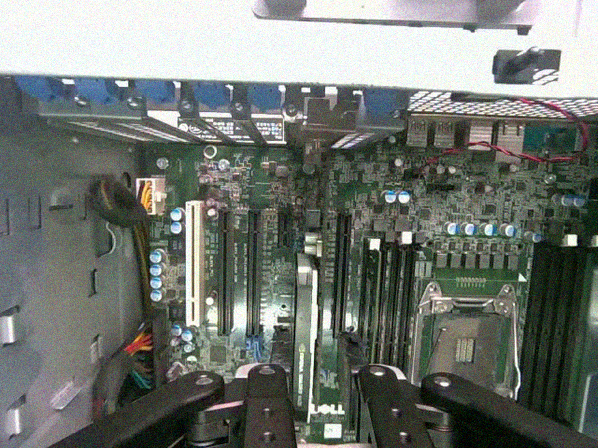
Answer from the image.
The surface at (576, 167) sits 22.8 cm from the camera.
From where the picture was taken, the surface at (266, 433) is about 7.6 cm away.
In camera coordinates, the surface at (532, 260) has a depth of 23.4 cm.
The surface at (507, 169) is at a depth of 22.6 cm.
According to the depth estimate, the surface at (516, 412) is 8.5 cm from the camera.
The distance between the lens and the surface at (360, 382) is 10.2 cm.
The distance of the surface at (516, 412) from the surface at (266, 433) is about 5.8 cm.
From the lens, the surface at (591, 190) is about 22.8 cm away.
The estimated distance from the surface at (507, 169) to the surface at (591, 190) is 5.6 cm.
